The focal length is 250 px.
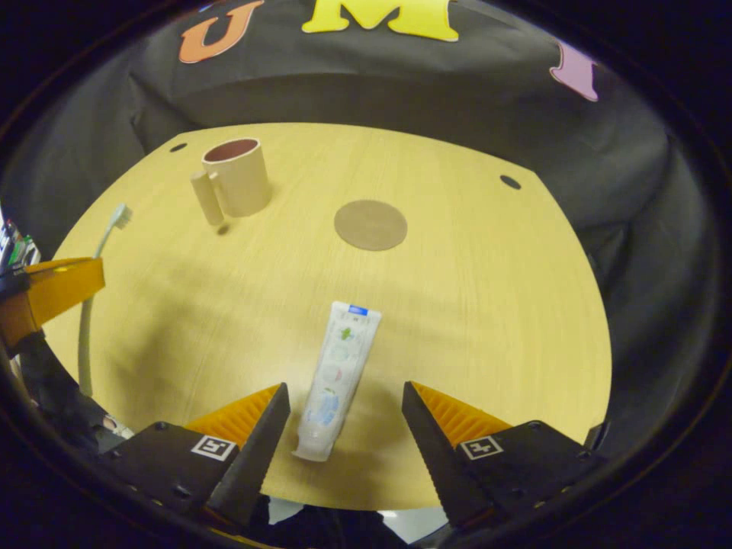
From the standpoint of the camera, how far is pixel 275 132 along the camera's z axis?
19.56 inches

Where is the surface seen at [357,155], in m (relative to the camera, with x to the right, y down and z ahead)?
(-0.013, -0.260, 0.428)

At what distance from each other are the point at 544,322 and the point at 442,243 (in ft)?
0.580

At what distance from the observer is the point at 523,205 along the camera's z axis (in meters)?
0.397

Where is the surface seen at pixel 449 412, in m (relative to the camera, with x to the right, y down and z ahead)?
(0.043, 0.077, 0.102)

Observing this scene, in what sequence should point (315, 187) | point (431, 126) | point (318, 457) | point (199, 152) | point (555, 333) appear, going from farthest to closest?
1. point (431, 126)
2. point (199, 152)
3. point (315, 187)
4. point (555, 333)
5. point (318, 457)

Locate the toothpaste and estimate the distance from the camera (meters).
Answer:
(338, 370), 0.178 meters

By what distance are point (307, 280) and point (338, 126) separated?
51.6 centimetres

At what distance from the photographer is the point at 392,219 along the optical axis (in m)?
0.321

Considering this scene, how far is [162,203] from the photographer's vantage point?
31.9 centimetres

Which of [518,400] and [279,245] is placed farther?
[279,245]

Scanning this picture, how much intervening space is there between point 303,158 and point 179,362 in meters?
0.418

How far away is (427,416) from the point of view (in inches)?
3.94

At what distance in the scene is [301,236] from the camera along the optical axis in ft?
0.952

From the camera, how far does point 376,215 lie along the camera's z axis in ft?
1.058

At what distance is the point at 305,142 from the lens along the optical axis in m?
0.458

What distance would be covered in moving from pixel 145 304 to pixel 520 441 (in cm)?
36.5

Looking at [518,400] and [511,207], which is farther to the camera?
[511,207]
